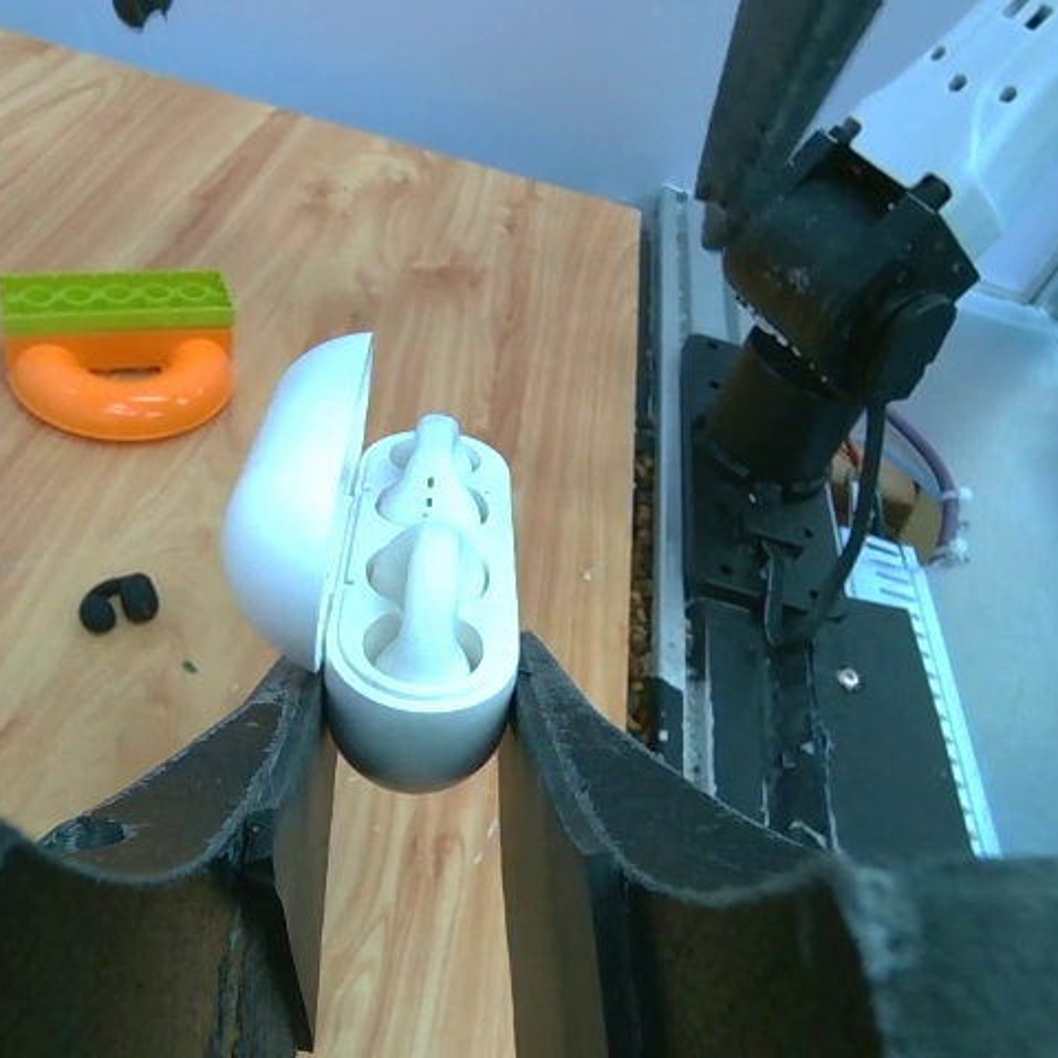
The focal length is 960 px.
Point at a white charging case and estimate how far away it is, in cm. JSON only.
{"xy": [364, 538], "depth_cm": 12.8}
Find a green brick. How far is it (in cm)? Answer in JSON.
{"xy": [67, 303], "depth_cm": 39.8}
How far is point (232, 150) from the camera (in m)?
0.593
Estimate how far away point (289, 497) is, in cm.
11.0
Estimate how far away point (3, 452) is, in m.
0.375
